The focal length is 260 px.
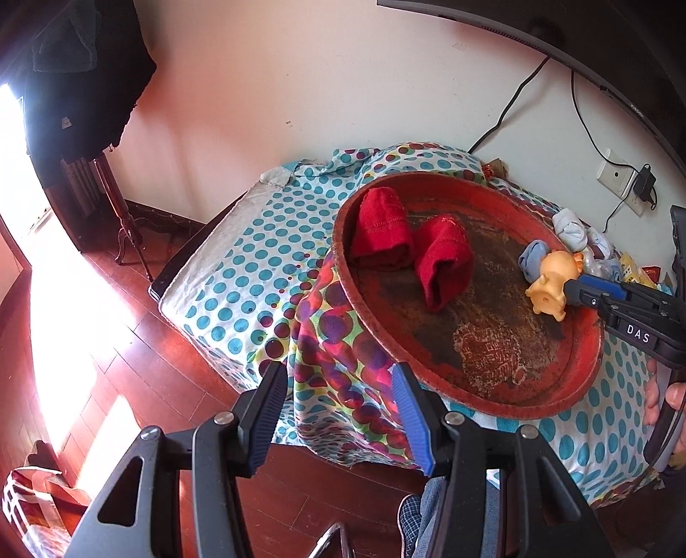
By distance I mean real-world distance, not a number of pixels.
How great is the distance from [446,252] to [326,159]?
1.735 feet

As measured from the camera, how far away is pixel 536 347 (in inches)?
7.90

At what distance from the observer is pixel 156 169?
2.963 feet

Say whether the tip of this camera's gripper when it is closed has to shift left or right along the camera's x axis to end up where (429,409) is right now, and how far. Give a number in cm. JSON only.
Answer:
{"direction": "right", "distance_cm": 3.2}

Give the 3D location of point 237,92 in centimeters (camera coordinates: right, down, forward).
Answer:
(-27.4, -55.6, 51.8)

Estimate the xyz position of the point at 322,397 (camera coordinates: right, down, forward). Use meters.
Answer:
(-0.019, 0.120, 0.295)

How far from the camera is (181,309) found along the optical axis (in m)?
0.377

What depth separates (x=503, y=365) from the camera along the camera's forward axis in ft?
0.624

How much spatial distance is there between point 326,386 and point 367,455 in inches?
13.23

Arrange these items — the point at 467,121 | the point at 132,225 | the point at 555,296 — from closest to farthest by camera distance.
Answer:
1. the point at 555,296
2. the point at 467,121
3. the point at 132,225

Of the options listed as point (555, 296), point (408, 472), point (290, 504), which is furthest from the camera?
point (408, 472)

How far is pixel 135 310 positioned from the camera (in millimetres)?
869

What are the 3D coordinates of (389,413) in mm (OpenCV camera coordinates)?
(48, 111, 230)

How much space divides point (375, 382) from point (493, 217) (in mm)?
300

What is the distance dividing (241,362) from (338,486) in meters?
0.502

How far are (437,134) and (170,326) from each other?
1024 mm

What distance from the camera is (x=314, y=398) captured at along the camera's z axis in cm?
29.3

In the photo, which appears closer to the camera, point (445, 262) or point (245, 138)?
point (445, 262)

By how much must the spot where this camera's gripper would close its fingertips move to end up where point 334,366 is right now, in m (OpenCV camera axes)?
(-0.003, 0.030, 0.106)

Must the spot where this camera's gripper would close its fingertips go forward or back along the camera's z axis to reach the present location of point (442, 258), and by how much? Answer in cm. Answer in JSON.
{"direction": "forward", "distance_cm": 5.1}

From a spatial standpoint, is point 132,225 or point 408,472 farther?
point 132,225

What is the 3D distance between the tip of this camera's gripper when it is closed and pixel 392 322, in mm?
94

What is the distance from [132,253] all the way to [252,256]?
1081 millimetres

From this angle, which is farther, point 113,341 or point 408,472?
point 113,341

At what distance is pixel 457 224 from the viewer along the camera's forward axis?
0.222 m

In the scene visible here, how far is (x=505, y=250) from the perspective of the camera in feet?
0.931

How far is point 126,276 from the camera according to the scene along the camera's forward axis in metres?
0.978
